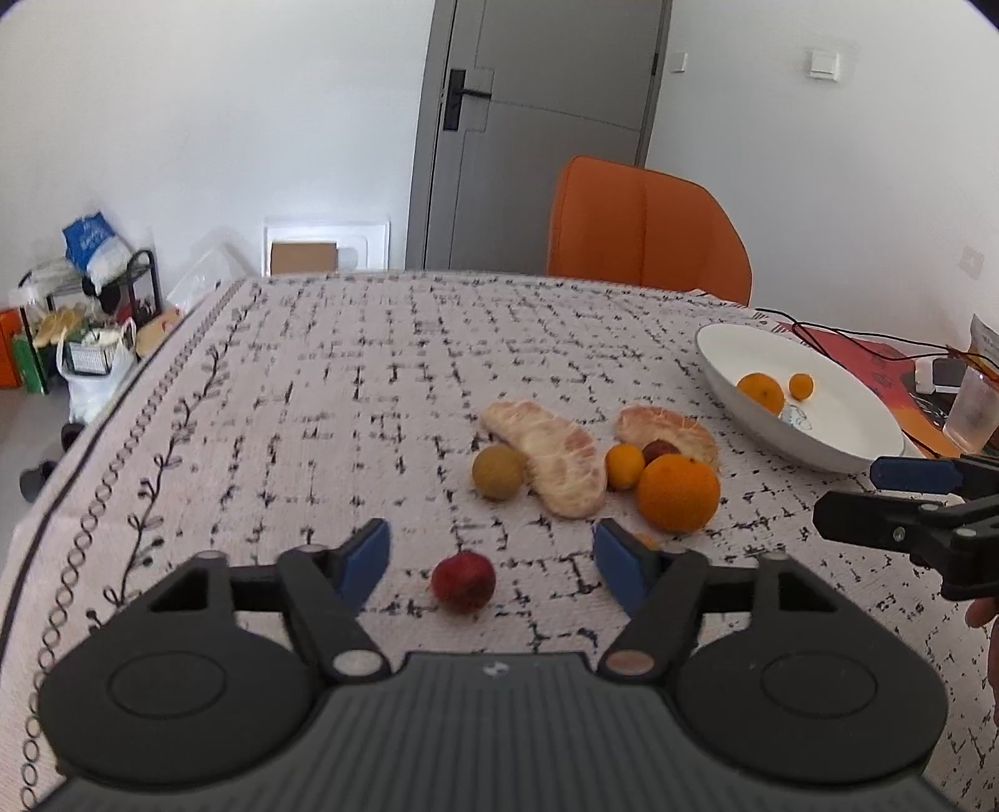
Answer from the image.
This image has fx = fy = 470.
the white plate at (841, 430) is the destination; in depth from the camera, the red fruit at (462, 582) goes farther
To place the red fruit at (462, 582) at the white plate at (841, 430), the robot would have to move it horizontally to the right in the image.
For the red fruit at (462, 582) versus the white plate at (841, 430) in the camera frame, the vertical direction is down.
